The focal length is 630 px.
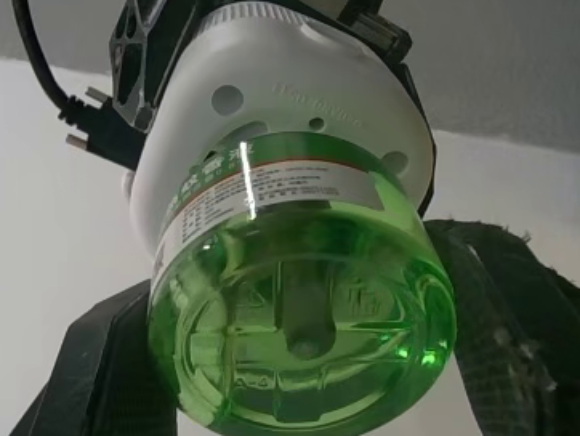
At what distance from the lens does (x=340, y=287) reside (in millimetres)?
83

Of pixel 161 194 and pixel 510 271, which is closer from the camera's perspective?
pixel 510 271

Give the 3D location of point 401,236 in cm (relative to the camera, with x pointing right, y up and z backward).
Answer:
(1.4, -0.2, -8.1)

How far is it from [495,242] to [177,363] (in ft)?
0.151

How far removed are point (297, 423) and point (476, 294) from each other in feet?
0.105

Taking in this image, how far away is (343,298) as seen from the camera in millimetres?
84

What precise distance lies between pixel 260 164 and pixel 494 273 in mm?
36

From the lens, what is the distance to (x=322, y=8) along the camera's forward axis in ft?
0.505

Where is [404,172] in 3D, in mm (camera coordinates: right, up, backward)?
(22, 9, -124)

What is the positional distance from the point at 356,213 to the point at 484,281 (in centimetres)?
1.8

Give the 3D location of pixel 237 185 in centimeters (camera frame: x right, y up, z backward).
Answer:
(-0.7, 0.5, -8.9)

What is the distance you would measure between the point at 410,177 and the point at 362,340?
0.047 metres

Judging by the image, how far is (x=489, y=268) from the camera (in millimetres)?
81

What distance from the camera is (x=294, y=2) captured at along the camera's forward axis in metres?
0.152

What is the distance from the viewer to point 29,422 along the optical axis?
0.225 ft

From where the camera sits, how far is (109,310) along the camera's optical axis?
88 mm

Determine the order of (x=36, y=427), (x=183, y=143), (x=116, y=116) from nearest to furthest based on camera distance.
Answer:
(x=36, y=427) → (x=183, y=143) → (x=116, y=116)

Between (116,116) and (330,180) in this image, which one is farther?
(116,116)

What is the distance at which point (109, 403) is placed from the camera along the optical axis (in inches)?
2.74

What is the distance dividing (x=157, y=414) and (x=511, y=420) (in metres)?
0.046

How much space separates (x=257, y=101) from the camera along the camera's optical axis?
4.48 inches

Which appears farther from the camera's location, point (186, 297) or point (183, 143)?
point (183, 143)

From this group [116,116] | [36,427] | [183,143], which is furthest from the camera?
[116,116]
